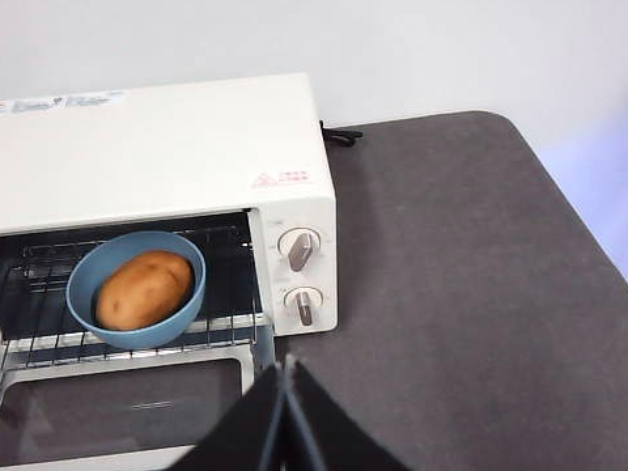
Looking at the spot at [291, 107] and the spot at [436, 271], the one further back is the spot at [436, 271].
Looking at the spot at [45, 75] and the cream-white oven at [134, 148], the one further back is the spot at [45, 75].
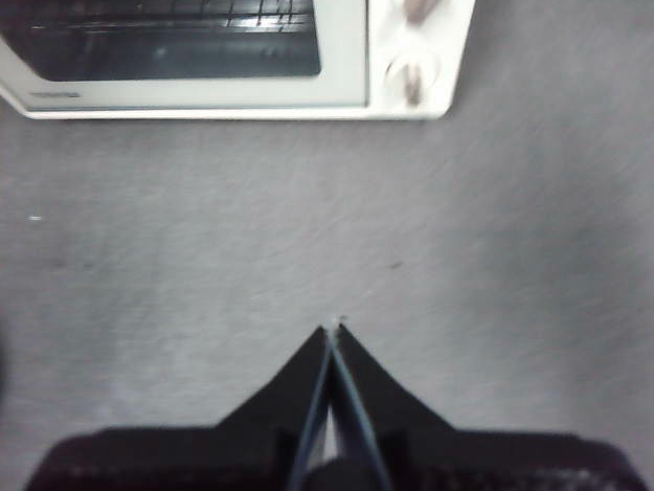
Looking at the spot at [309, 406] and the oven at [232, 60], the one further back is the oven at [232, 60].
Looking at the spot at [246, 396] and the spot at [54, 101], the one further back is the spot at [54, 101].
